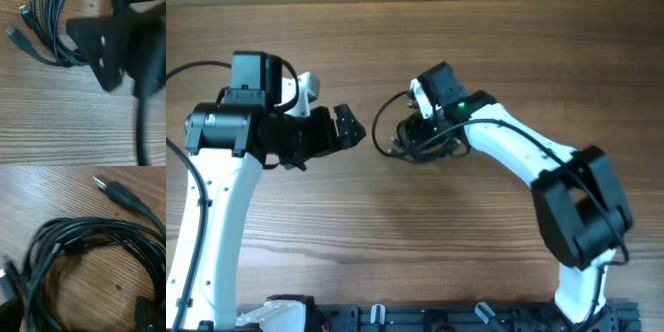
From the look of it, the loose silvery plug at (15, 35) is 31 cm from the camera.
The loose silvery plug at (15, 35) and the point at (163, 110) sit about 26 cm from each other.
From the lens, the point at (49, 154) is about 36 cm away.
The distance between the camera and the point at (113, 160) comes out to 42 cm.
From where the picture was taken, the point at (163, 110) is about 47 cm away.
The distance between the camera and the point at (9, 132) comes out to 33 cm.
